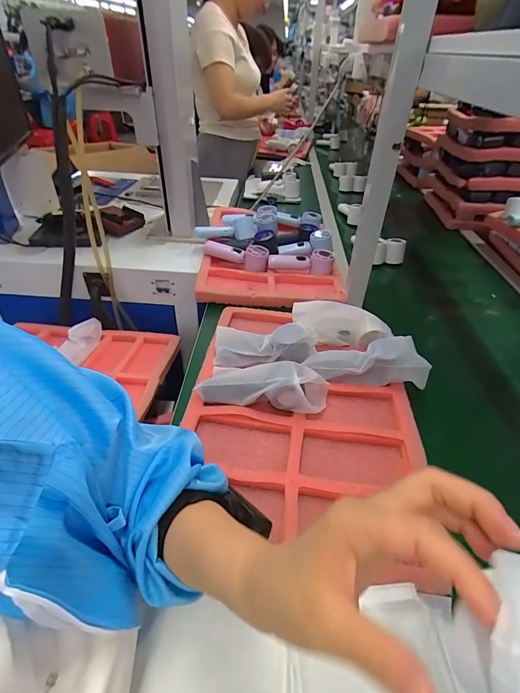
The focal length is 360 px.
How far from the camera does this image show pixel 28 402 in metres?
0.214

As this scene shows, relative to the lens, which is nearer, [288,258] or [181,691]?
[181,691]

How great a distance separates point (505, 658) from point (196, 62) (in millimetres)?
1707

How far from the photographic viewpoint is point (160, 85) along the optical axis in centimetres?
82.7

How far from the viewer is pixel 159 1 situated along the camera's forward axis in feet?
2.365

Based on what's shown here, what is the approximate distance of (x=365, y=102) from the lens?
2.271 m

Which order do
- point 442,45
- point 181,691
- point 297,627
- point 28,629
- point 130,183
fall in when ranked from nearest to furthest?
point 297,627 < point 28,629 < point 181,691 < point 442,45 < point 130,183

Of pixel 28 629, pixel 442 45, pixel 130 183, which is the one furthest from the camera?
pixel 130 183

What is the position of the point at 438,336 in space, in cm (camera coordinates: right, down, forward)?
(66.9, -3.9, 134.1)

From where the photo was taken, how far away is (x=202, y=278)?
80.8 cm

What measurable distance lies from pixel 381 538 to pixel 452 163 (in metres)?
1.245

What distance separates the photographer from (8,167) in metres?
0.972

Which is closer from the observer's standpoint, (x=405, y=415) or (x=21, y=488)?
(x=21, y=488)

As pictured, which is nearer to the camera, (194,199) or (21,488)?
(21,488)

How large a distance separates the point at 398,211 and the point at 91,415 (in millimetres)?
1487

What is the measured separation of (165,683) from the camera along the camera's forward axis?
316mm

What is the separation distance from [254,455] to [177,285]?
0.523 metres

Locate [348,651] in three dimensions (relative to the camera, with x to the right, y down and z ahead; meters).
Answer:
(0.039, 0.134, 0.157)

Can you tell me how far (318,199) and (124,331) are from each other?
3.002 feet

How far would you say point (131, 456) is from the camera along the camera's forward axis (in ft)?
1.030

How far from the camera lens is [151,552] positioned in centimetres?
28.6

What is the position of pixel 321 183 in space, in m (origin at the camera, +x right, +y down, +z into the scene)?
(0.263, -0.703, 1.544)

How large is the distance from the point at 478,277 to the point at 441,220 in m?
0.223
